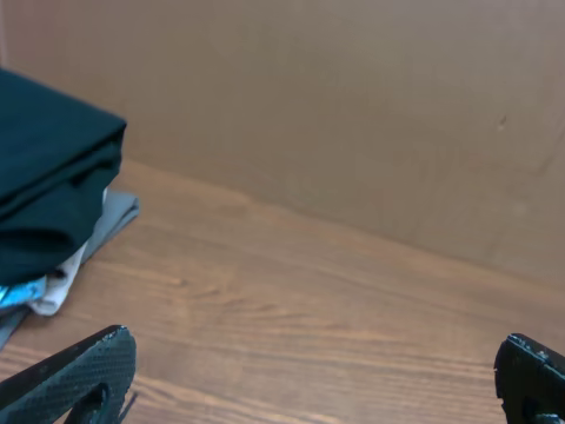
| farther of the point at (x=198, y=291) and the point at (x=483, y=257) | the point at (x=483, y=257) |
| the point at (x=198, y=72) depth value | 0.558 m |
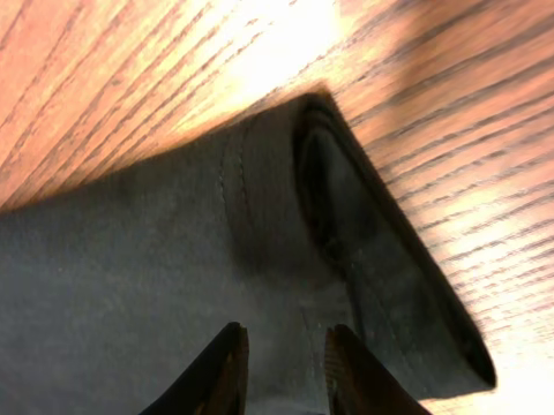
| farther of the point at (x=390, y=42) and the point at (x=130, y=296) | the point at (x=130, y=296) |
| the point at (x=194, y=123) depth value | 0.113 m |
